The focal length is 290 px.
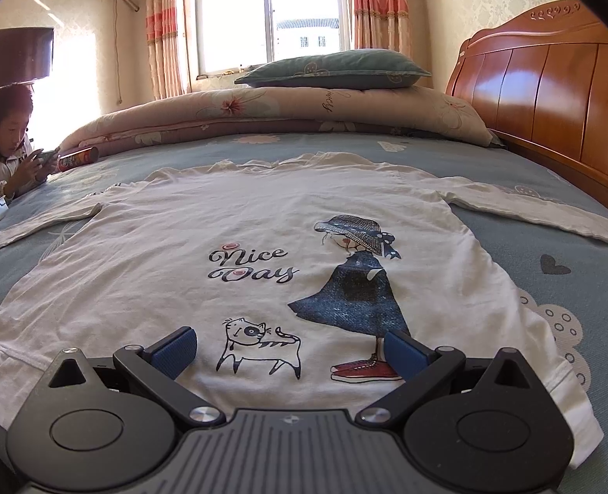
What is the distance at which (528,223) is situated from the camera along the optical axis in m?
0.278

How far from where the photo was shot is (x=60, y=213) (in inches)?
14.64

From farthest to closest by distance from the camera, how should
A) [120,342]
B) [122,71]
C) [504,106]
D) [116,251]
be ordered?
[122,71] > [504,106] > [116,251] > [120,342]

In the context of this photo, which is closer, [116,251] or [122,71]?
[116,251]

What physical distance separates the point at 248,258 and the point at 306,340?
3.89 inches

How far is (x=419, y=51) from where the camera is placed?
1.923 meters

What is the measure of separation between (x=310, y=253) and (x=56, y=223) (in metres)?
0.406

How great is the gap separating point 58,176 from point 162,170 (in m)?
0.759

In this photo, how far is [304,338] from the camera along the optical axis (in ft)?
0.509

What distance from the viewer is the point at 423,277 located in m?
0.199

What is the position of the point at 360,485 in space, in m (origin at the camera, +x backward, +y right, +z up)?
(-0.036, 0.010, -0.040)

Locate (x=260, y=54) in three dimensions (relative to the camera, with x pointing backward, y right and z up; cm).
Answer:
(-224.0, -37.5, 179.6)

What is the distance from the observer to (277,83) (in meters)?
0.973

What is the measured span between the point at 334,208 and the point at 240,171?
0.779 feet

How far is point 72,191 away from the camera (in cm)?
52.0

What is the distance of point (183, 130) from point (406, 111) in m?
0.807

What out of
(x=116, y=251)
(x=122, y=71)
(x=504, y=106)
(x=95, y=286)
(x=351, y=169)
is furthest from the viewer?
(x=122, y=71)

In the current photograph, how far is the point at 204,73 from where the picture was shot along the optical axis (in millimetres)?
2308

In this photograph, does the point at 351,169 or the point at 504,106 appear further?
the point at 504,106

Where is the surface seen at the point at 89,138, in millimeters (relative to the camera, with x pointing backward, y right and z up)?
(-1003, -983, 525)

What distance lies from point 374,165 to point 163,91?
264.2 centimetres

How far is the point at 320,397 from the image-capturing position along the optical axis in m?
0.121
